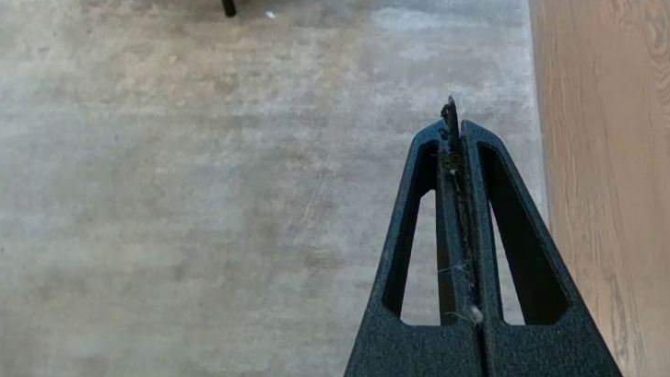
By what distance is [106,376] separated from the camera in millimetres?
1084

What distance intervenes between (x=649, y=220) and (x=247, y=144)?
0.833 meters

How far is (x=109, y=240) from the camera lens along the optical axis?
1.227 metres

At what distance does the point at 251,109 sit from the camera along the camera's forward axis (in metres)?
1.359

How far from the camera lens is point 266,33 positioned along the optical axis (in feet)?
4.856

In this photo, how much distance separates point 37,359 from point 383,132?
2.526 ft

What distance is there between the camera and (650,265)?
3.409 ft

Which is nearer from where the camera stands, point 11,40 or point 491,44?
point 491,44

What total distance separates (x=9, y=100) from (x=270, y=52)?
0.608m

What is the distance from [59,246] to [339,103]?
632 millimetres

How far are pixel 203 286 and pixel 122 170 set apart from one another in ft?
1.127

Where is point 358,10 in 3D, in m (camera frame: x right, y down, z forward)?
(0.063, -0.445, 1.487)

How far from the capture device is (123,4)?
1.605 m

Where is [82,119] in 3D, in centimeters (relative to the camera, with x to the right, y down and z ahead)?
(-56.0, -15.6, 140.4)

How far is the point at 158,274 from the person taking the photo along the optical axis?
1173 mm

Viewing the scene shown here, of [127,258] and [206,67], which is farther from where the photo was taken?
[206,67]

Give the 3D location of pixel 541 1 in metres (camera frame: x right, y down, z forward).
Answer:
(0.518, -0.470, 1.436)

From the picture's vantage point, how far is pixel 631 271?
1.038m

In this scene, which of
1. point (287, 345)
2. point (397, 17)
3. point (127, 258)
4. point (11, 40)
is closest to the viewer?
point (287, 345)

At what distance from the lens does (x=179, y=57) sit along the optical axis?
1472mm

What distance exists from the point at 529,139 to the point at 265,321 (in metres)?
0.642

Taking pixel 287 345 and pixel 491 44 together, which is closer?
pixel 287 345

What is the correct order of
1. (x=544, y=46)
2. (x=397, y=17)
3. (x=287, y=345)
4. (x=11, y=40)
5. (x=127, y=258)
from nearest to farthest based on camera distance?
(x=287, y=345), (x=127, y=258), (x=544, y=46), (x=397, y=17), (x=11, y=40)
